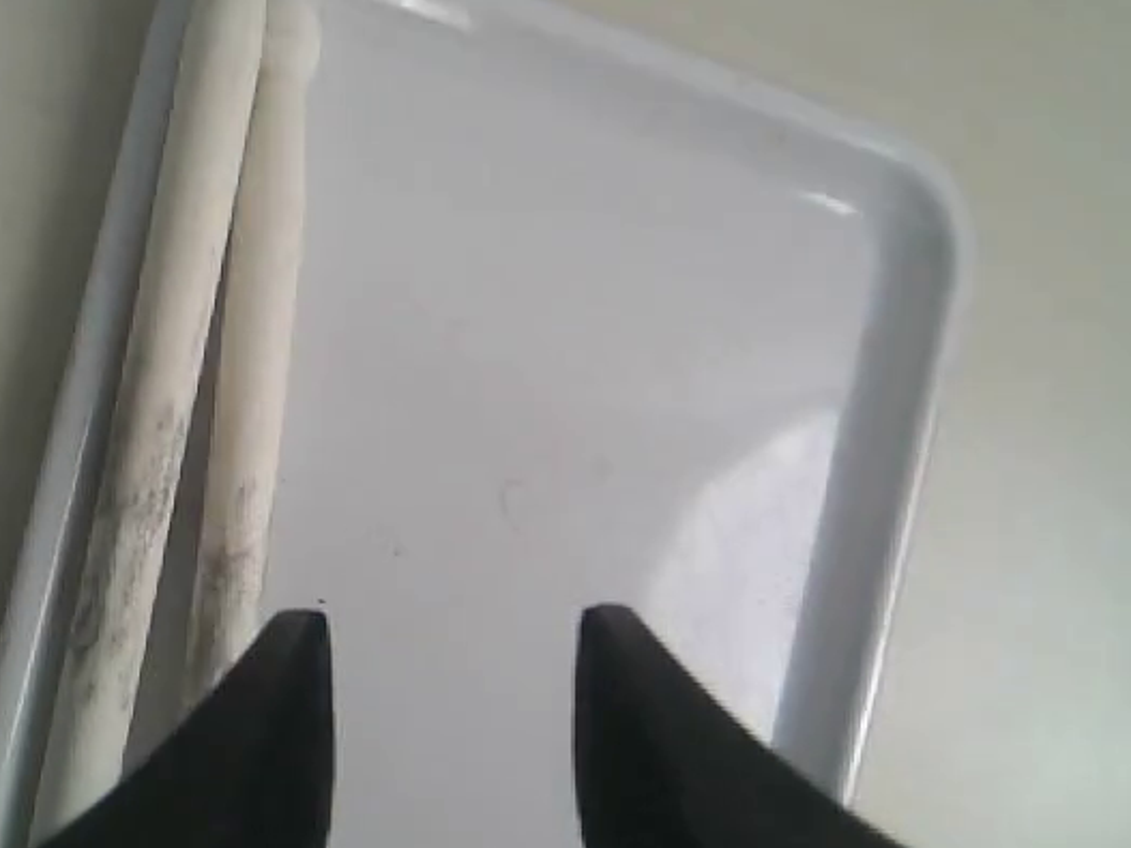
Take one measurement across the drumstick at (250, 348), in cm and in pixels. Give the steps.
Actual size: about 1.3 cm
Opposite edges: (221, 345), (287, 352)
Size in the image = sqrt((287 - 221)^2 + (352 - 345)^2) = 66 px
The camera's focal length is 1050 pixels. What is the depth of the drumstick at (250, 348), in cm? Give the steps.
Depth = focal length * actual size / size in the image = 1050 * 1.3 / 66 = 20.7 cm
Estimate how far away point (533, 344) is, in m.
0.223
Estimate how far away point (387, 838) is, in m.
0.219
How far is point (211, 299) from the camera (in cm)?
20.1
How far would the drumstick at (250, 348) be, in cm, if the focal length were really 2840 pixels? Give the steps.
Depth = focal length * actual size / size in the image = 2840 * 1.3 / 66 = 55.9 cm
